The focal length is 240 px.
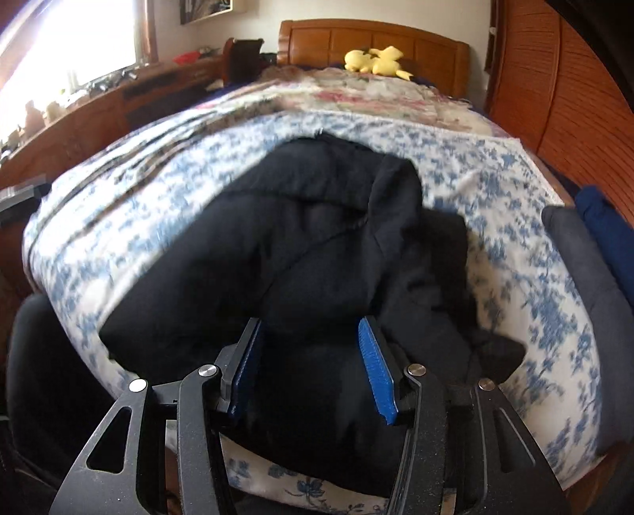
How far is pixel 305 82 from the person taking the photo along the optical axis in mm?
1114

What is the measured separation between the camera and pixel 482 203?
32.7cm

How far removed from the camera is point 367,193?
16.7 centimetres

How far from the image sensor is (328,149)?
211 millimetres

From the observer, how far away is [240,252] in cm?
13.8

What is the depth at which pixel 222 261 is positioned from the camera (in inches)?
5.22

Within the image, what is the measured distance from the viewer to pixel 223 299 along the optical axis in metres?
0.12

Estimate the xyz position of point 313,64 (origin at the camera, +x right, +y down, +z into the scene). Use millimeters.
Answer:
(22, -1515, 1410)

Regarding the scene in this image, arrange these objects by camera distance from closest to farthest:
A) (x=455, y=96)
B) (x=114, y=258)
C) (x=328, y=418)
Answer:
(x=328, y=418) → (x=114, y=258) → (x=455, y=96)

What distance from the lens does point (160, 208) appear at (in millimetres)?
303

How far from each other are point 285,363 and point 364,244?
0.08m

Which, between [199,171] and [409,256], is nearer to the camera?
[409,256]

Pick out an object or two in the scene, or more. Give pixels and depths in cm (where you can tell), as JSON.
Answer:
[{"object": "black garment", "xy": [301, 246], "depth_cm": 14.3}, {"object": "desk", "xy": [91, 103]}]

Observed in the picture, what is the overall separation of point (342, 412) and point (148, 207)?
14.48 inches

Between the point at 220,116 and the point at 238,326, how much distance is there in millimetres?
672

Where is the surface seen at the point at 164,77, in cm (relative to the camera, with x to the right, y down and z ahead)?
(-95.1, -120.6, 102.2)

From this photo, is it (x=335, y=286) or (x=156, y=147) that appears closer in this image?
(x=335, y=286)

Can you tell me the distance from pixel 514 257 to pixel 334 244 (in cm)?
27.4
